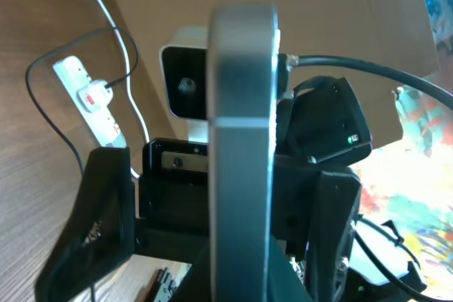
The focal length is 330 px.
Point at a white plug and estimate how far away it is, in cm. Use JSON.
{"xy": [95, 95], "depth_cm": 59.2}
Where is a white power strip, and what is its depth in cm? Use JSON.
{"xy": [69, 69], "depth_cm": 58.6}
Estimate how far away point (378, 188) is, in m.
2.515
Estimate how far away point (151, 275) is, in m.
0.658
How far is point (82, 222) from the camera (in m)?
0.135
